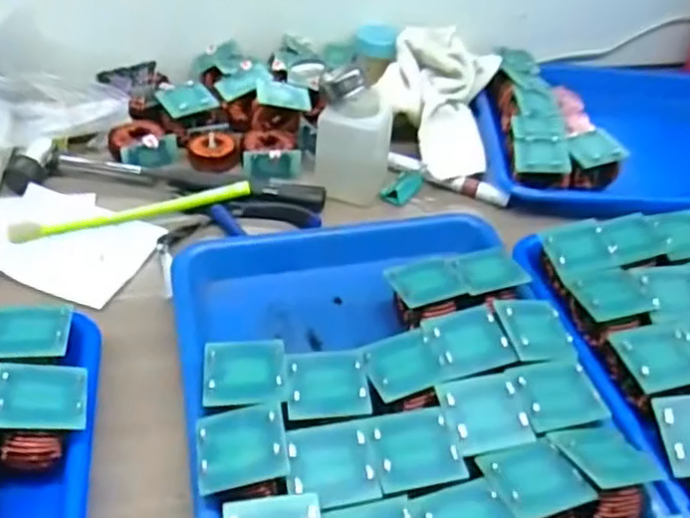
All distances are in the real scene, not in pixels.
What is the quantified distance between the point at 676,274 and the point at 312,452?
30.8cm

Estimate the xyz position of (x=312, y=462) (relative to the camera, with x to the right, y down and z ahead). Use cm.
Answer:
(-1.7, 10.5, 34.5)

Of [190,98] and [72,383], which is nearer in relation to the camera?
[72,383]

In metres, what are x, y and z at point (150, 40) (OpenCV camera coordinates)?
(-0.195, -0.220, 0.669)

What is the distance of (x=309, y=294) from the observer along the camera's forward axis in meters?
0.50

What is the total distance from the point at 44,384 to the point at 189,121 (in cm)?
32.9

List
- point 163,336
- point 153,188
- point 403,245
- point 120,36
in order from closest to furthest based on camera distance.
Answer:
point 163,336, point 403,245, point 153,188, point 120,36

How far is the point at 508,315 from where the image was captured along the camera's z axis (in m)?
0.42

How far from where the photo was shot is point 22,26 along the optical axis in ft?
1.99

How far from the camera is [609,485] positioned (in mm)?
343

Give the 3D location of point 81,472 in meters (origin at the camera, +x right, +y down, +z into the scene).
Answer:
(-0.141, 0.114, 0.355)

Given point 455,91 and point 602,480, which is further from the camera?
point 455,91

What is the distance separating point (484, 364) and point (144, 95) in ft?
1.43

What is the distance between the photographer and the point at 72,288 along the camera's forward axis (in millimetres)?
493

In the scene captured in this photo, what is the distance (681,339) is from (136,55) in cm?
55.2

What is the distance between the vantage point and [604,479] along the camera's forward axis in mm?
344

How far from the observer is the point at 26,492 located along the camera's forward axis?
37.1 cm

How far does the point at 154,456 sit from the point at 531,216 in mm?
377

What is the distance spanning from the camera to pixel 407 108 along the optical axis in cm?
62.2

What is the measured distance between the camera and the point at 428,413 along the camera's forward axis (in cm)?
37.2

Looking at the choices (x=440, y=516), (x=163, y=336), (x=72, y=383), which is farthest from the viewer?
(x=163, y=336)

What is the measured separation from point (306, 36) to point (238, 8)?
0.259 feet

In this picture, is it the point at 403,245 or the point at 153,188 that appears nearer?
the point at 403,245
